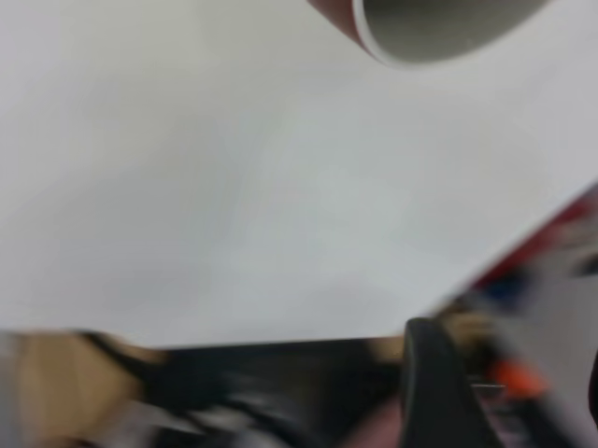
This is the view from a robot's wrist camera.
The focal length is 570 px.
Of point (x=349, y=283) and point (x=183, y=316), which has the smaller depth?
point (x=183, y=316)
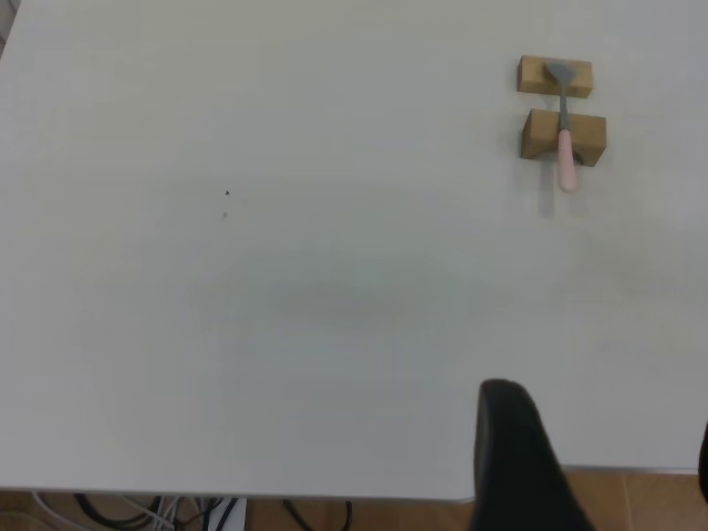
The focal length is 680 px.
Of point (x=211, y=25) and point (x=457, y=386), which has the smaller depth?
point (x=457, y=386)
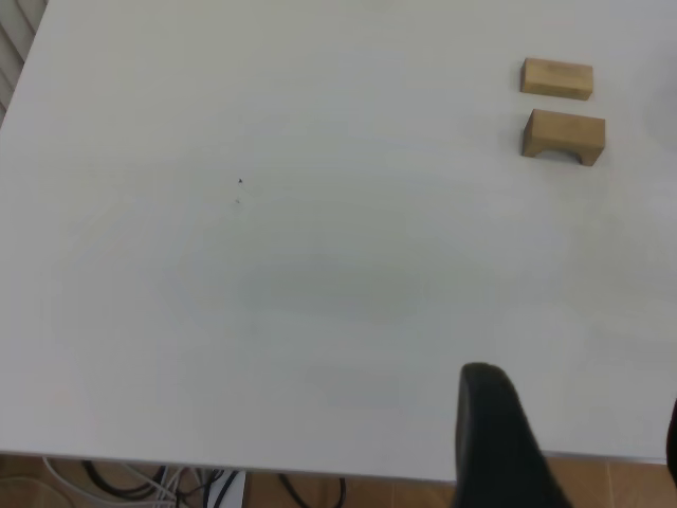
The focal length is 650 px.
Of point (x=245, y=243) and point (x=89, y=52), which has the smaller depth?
point (x=245, y=243)
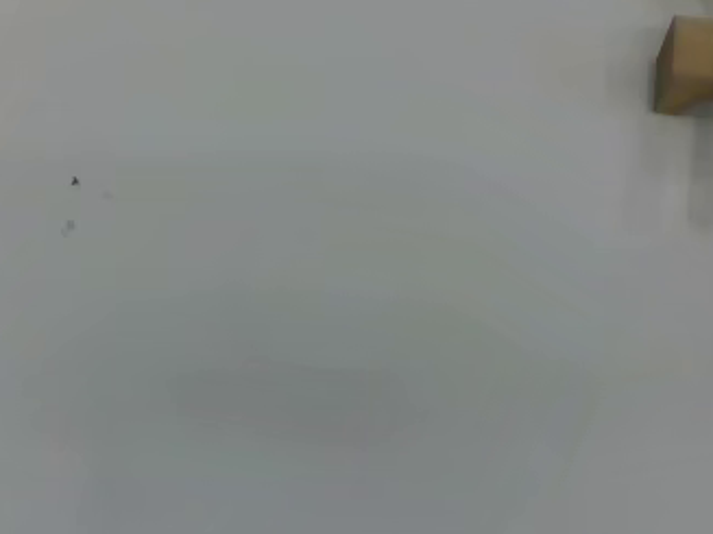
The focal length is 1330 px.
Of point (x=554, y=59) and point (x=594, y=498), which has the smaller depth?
point (x=594, y=498)
